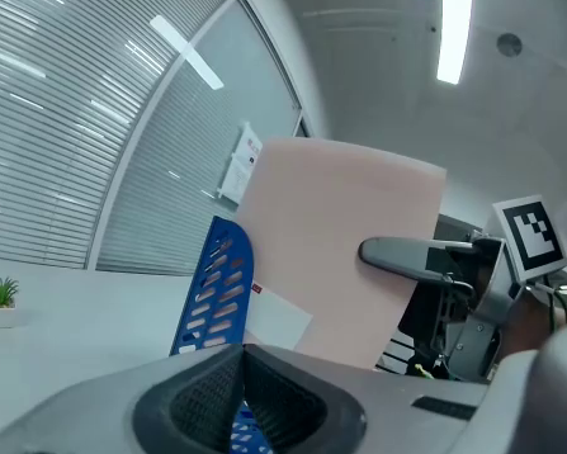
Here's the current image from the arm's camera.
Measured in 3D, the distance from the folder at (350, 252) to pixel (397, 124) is 317.5cm.
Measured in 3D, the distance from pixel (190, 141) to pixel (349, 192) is 85.5cm.
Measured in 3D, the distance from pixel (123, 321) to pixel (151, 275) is 42.3cm.
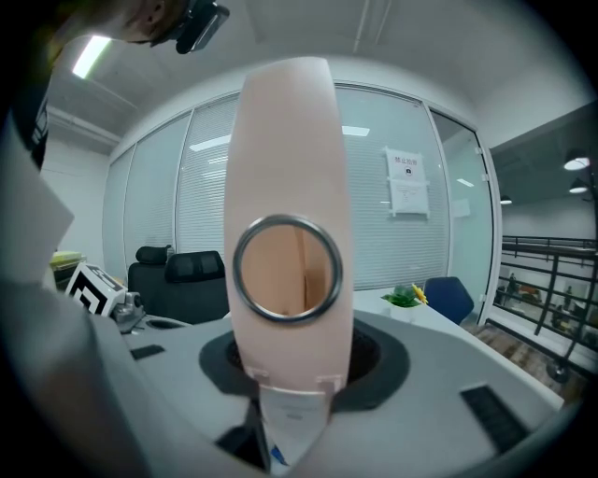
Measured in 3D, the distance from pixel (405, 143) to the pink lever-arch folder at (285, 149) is 128.5cm.
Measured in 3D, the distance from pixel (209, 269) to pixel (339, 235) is 93.1cm.
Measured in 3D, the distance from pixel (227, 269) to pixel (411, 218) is 111.2cm.
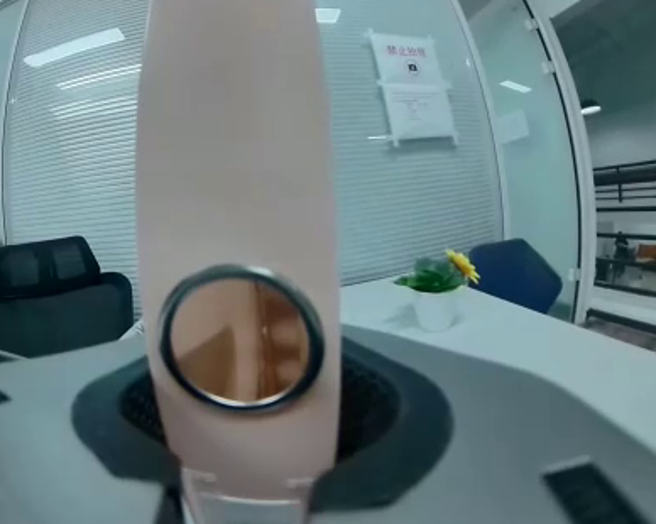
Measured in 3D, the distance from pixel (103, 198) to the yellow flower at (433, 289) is 103.7cm.
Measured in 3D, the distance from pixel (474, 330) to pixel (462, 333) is 3.2cm.
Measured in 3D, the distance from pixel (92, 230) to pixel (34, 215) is 29.8cm.
